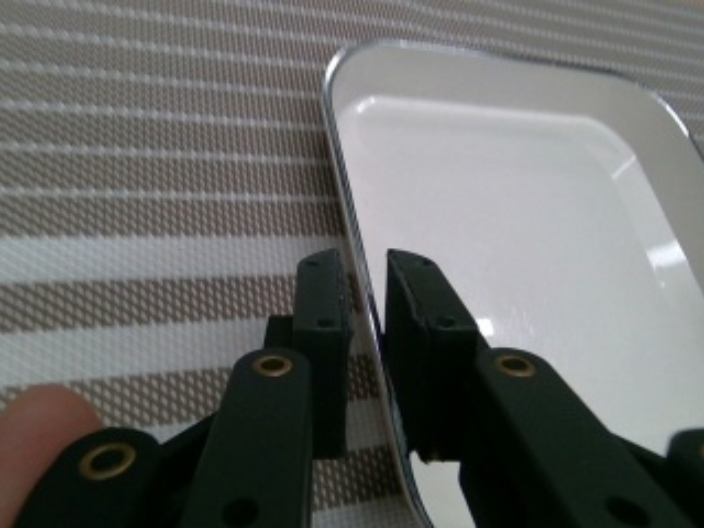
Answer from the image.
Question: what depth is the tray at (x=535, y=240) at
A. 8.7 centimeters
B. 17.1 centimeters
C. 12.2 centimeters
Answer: B

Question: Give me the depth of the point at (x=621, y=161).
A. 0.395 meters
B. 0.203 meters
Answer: B

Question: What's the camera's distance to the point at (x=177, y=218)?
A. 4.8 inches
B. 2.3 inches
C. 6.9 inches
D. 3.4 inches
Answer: A

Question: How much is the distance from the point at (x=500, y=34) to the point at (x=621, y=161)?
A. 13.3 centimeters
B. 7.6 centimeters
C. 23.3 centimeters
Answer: B

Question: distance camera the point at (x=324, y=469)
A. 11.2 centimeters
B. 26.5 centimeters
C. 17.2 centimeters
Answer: A

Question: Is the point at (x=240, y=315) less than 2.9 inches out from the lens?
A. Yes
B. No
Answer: B

